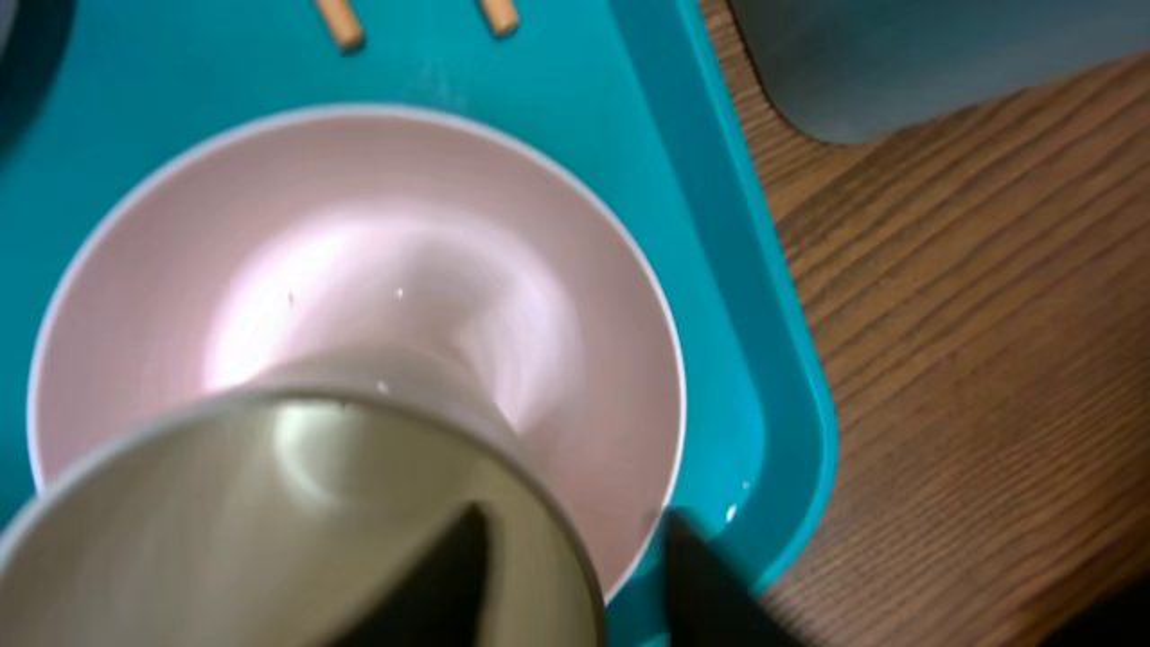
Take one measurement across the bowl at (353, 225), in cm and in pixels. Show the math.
Physical size: about 12.2 cm
Edge pixels: (68, 266), (683, 386)
Size in pixels = sqrt((683 - 68)^2 + (386 - 266)^2) = 627 px
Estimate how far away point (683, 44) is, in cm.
14.7
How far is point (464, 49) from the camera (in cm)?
15.0
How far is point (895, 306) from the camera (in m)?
0.190
